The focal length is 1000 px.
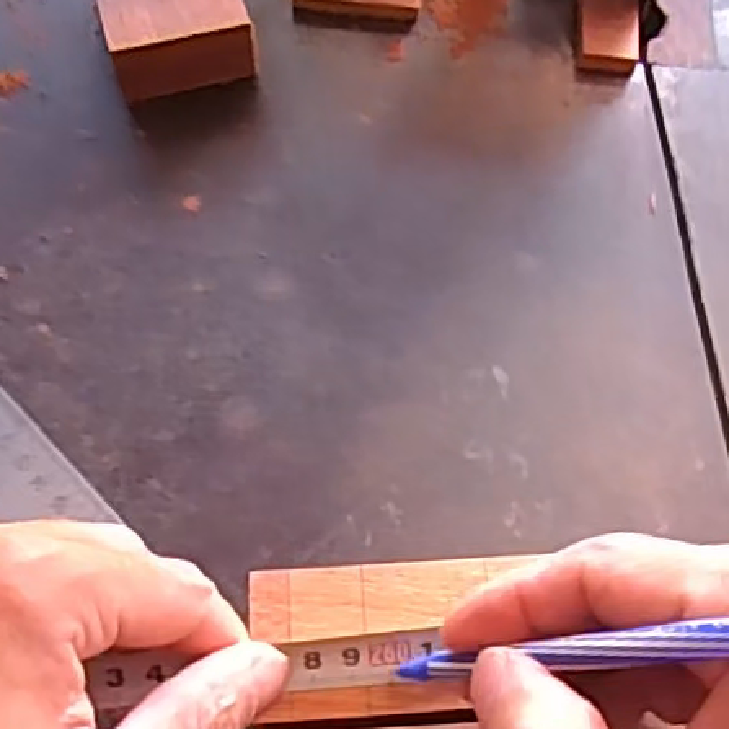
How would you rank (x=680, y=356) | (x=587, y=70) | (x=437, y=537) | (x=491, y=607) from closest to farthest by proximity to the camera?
1. (x=491, y=607)
2. (x=437, y=537)
3. (x=680, y=356)
4. (x=587, y=70)

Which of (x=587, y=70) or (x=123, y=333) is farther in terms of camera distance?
(x=587, y=70)

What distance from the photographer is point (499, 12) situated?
43.7 cm

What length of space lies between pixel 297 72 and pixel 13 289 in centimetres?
14.5

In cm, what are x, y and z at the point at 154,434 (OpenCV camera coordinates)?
(-7.3, 2.4, 34.6)

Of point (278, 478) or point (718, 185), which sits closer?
point (278, 478)

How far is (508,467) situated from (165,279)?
0.472 ft

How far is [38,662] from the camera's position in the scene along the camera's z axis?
0.654ft

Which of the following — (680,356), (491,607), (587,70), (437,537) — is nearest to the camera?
(491,607)

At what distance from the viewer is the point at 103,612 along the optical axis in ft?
0.703

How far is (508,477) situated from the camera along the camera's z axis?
342mm

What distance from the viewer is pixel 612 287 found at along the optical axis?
1.232 feet

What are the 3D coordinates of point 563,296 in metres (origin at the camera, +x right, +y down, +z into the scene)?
(0.075, -0.026, 0.374)

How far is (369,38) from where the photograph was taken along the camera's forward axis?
0.425 metres

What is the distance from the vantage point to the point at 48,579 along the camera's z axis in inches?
8.09

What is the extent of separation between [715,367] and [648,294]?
0.037m

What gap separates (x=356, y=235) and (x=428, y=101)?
7.1 centimetres

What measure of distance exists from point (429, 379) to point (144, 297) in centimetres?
10.9

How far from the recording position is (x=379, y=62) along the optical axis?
0.419 metres

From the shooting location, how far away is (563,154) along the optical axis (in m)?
0.403

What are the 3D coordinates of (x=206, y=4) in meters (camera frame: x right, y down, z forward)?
(-0.062, -0.141, 0.394)

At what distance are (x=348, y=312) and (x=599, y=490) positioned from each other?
0.111 m

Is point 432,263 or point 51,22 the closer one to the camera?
point 432,263
